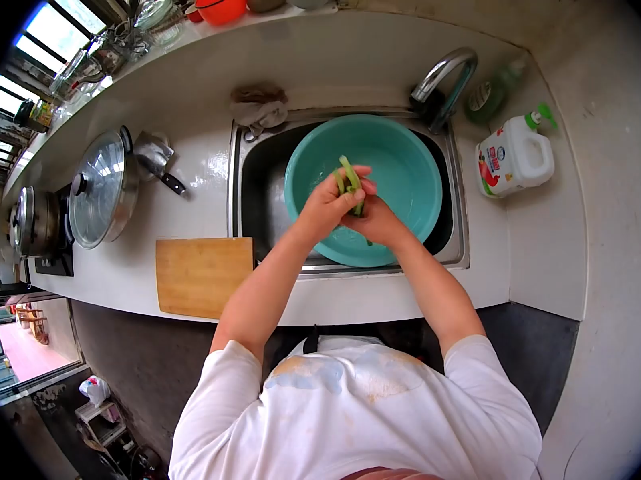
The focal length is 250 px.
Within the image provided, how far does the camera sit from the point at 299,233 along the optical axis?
346 millimetres

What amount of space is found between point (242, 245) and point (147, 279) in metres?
0.327

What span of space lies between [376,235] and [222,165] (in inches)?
16.98

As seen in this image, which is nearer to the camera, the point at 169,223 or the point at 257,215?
the point at 169,223

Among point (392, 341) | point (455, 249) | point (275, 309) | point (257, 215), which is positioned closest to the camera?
point (275, 309)

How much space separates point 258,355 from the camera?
0.340 meters

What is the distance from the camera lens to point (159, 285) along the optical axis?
22.29 inches

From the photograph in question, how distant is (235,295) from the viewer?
34.0cm

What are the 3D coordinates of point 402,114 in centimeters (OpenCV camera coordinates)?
(20.7, -32.6, 55.1)

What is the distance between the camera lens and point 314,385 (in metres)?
0.253

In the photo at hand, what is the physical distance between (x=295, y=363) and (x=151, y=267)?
20.80 inches

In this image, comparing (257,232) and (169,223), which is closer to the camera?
(169,223)

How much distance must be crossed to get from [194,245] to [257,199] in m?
0.266

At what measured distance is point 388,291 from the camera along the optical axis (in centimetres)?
52.8

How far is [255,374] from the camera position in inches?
11.38

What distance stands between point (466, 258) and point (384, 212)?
0.304 m

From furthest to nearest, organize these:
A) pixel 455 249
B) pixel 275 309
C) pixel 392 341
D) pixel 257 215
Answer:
1. pixel 392 341
2. pixel 257 215
3. pixel 455 249
4. pixel 275 309

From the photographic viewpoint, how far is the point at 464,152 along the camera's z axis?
1.757 ft

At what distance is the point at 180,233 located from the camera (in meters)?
0.574

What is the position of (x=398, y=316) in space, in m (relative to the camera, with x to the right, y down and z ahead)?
(0.180, 0.178, 0.533)

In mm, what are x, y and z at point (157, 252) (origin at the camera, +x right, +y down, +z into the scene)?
(-453, 33, 571)

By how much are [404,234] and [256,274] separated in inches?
9.40

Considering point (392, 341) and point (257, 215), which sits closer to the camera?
point (257, 215)
